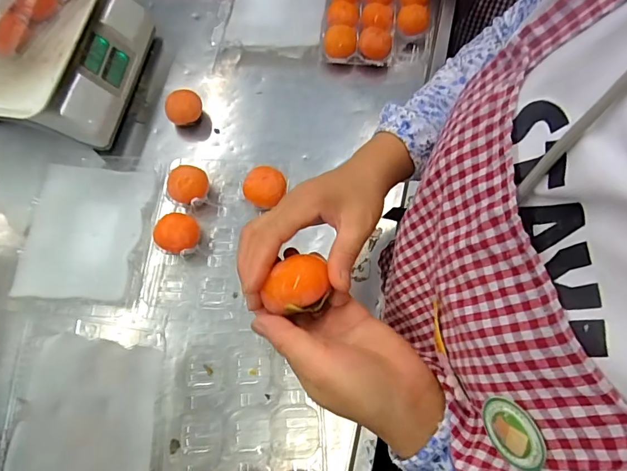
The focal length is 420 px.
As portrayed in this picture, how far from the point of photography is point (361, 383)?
260 mm

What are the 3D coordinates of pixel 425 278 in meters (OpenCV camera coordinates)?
(0.082, 0.032, 0.307)

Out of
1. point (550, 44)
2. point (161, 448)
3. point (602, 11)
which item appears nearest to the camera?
point (602, 11)

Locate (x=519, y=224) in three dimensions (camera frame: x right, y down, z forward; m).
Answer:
(0.104, -0.006, 0.211)

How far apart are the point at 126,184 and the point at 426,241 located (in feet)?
1.496

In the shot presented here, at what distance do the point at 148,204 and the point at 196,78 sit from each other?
0.233m

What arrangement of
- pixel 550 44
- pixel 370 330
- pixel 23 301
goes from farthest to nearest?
1. pixel 23 301
2. pixel 370 330
3. pixel 550 44

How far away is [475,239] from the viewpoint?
0.236 meters

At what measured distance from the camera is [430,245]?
0.965 feet

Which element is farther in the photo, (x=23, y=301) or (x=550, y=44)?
(x=23, y=301)

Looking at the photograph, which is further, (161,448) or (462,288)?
(161,448)

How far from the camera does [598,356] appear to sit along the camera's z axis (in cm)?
17.7

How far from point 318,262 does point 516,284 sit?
134 mm

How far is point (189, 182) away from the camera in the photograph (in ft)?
1.856

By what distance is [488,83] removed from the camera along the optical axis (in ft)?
0.863

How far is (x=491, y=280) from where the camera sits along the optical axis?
228mm

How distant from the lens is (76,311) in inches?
21.58

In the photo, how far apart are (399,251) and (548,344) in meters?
0.141

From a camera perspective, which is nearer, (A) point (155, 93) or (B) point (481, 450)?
(B) point (481, 450)

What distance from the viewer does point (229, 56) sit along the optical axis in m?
0.675

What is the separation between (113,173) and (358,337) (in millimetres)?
453

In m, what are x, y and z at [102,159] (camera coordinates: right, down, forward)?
(-0.303, -0.109, 0.616)

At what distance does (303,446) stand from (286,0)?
66.0 cm
